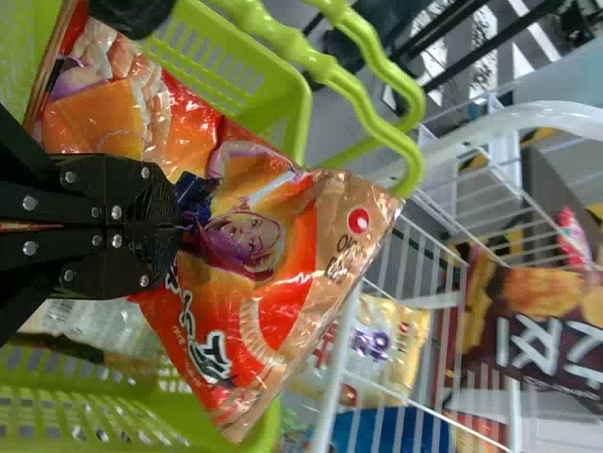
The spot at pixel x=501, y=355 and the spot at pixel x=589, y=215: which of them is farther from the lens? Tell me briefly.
The spot at pixel x=589, y=215 is farther.
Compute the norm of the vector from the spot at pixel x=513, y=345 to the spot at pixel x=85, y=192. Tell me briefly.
I'd say 36.1 centimeters.
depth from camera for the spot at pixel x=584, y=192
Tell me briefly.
It's 147.7 centimeters away.
